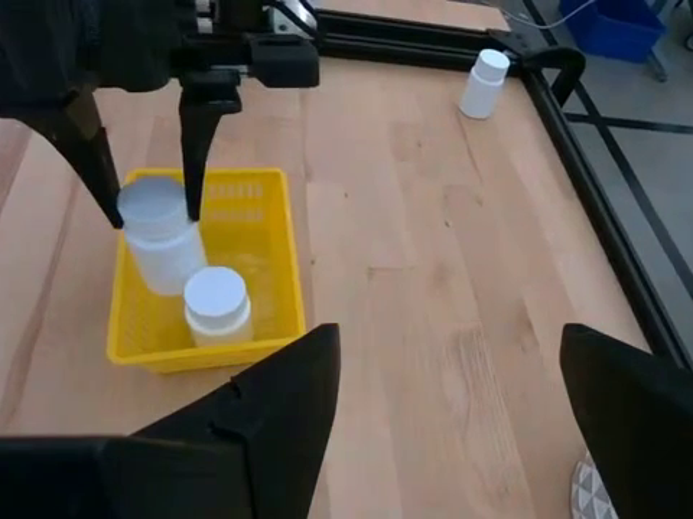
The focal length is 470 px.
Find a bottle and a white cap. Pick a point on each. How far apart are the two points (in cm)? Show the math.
Bottle: at (159, 229), depth ≈ 25.0 cm
White cap: at (152, 196), depth ≈ 25.2 cm
Difference in the image plane ≈ 1.9 cm
Depth difference = 25.2 − 25.0 = 0.2 cm
Straight-line distance = √(difference in the image plane² + depth difference²) = √(1.9² + 0.2²) = 1.9 cm
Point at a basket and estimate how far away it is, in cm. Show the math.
Pixel: (618, 29)
Edges: (571, 31), (663, 31)
Size in pixels = 663 − 571 = 92 px
Real size ≈ 48.0 cm
Depth = focal length × real size ÷ size in pixels = 470 × 48.0 ÷ 92 = 245.2 cm
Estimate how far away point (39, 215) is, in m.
0.364
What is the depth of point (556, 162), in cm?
55.4
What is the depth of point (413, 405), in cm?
34.8
